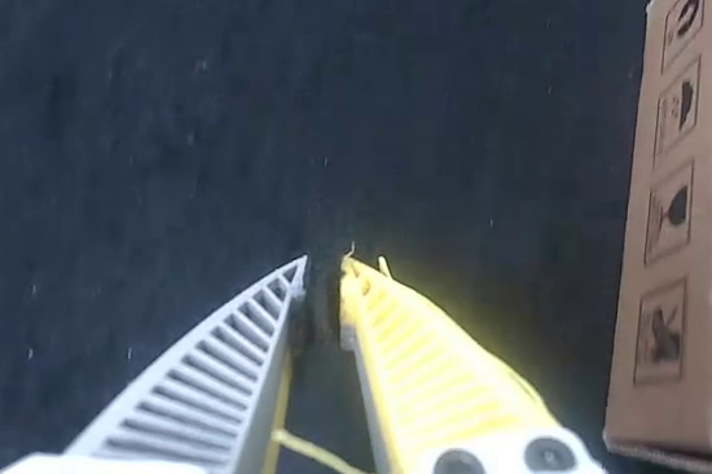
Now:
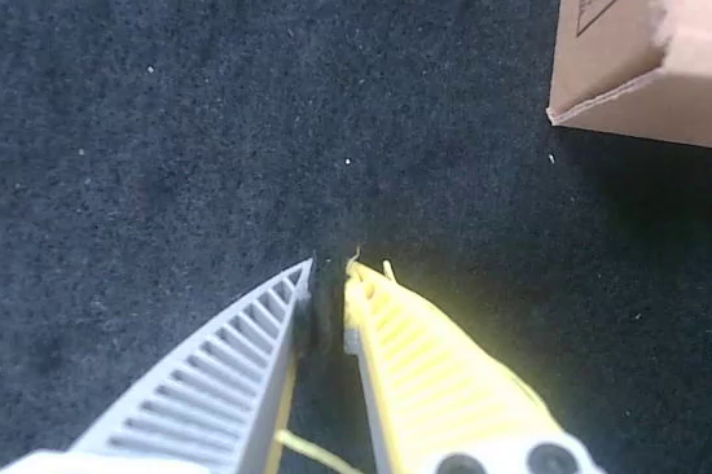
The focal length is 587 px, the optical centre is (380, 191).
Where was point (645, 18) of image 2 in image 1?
[701, 419]
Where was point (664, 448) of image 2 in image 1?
out of view
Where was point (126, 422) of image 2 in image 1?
on the gripper
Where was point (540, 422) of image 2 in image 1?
on the gripper
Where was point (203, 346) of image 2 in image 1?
on the gripper
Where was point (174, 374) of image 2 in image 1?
on the gripper
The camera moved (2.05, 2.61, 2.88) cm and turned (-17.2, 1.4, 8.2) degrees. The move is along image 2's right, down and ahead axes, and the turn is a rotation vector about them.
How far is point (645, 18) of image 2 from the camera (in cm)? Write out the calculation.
In image 1: (701, 419)
Lens distortion: small
With the camera's turn undone = (701, 419) rotated by (17.2, -1.4, -8.2) degrees = (681, 188)
Parallax in y = 188 - 18 = 170 px
Pixels from centre = 188 - 191 = -3 px
Depth = (focal length * move down - pixels from centre * move ahead) / parallax = (587 * 2.61 - (-3) * 2.88) / 170 = (1532.07 - (-8.64)) / 170 = 1540.71 / 170 = 9.1 cm
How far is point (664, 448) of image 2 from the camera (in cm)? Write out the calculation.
In image 1: out of view, so can't triangulate
Depth ≈ 13.1 cm
